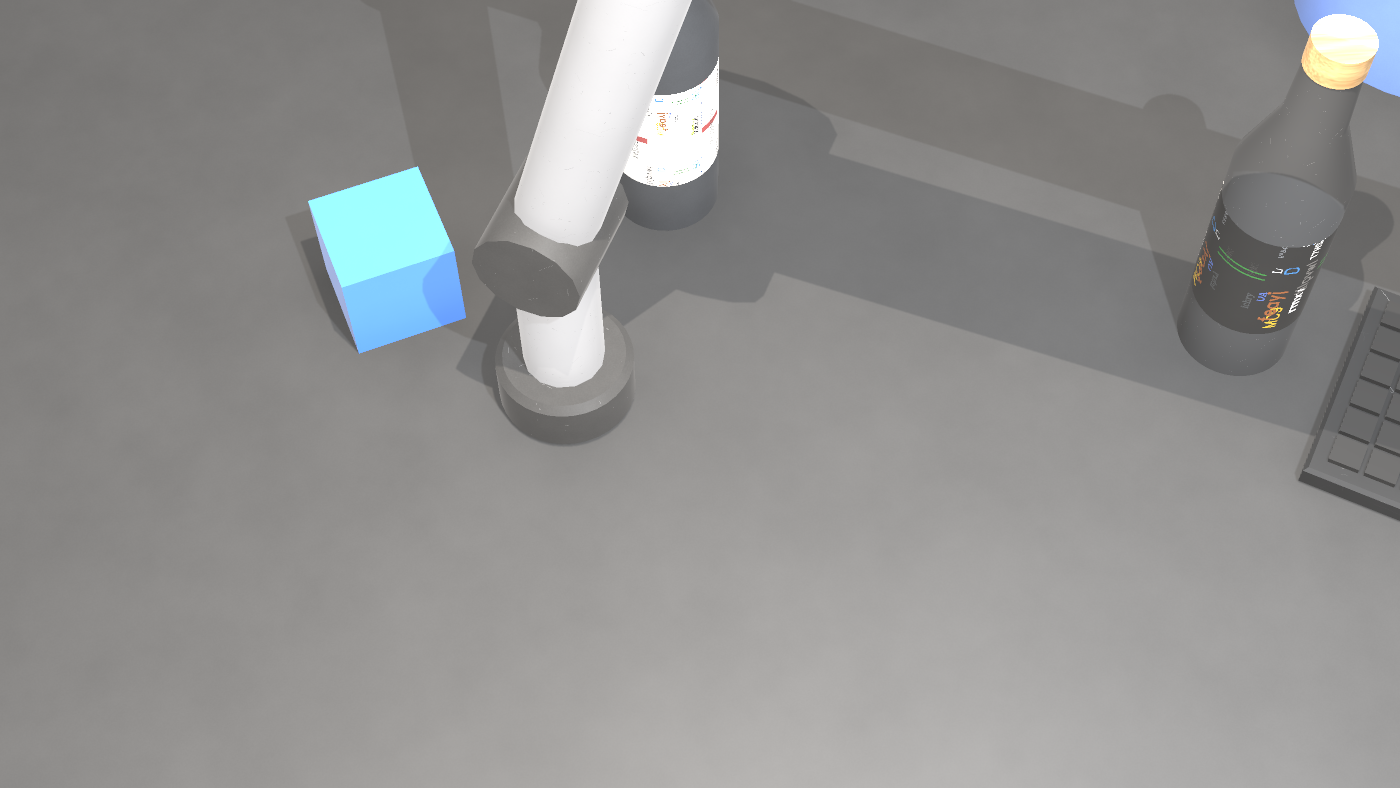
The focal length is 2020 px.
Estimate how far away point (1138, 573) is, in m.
1.020
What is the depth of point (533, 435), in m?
1.059
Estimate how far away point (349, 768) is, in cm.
96.5
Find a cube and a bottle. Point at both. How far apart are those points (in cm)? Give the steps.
Cube: at (388, 259), depth ≈ 105.2 cm
Bottle: at (1279, 209), depth ≈ 96.7 cm
Difference in the image plane ≈ 44.1 cm
Depth difference = 105.2 - 96.7 = 8.5 cm
Distance = √(difference in the image plane² + depth difference²) = √(44.1² + 8.5²) = 44.9 cm
